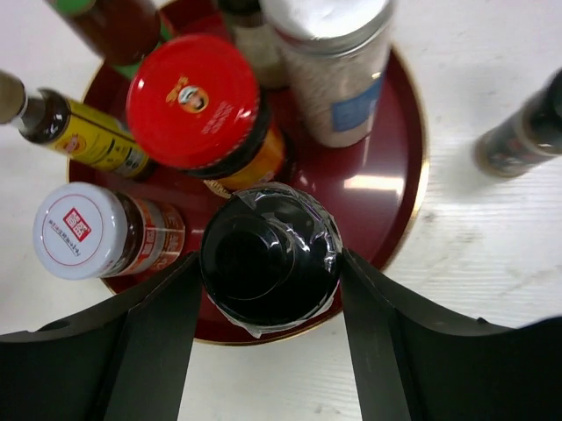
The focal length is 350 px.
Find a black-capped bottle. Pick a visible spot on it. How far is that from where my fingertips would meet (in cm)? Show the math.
Where the fingertips would meet: pixel (270, 258), depth ≈ 14.9 cm
Black-capped bottle: pixel (270, 241), depth ≈ 12.0 cm
Ahead = object depth - fingertip depth = 12.0 - 14.9 = -2.9 cm
Right of the fingertips ≈ 0.1 cm
Down from the fingertips ≈ -1.0 cm
Distance = sqrt(ahead^2 + right^2 + down^2) = sqrt((-2.9)^2 + 0.1^2 + (-1.0)^2) = 3.1 cm
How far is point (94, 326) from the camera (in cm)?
7.2
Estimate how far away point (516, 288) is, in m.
0.250
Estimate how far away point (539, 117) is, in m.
0.175
